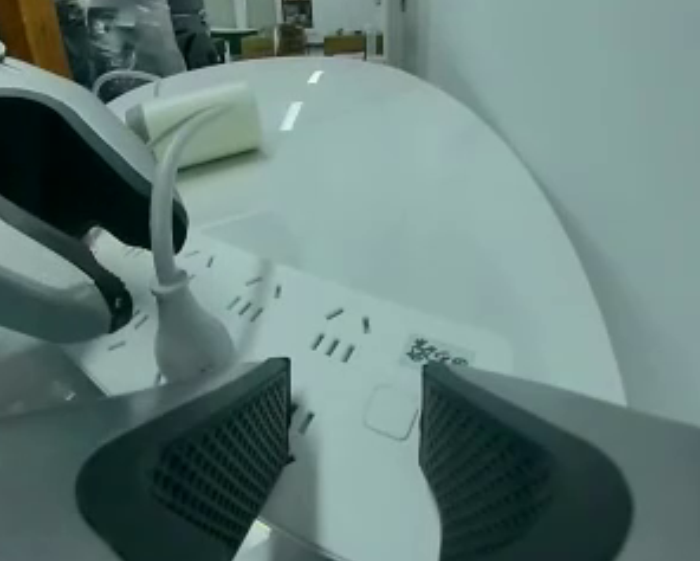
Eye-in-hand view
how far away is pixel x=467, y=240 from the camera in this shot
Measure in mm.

221mm

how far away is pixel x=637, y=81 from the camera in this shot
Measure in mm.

132mm

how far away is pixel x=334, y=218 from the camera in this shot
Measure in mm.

243mm

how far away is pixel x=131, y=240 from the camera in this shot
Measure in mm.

137mm

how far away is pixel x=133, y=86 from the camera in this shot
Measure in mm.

1257mm

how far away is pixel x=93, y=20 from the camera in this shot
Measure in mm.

970mm

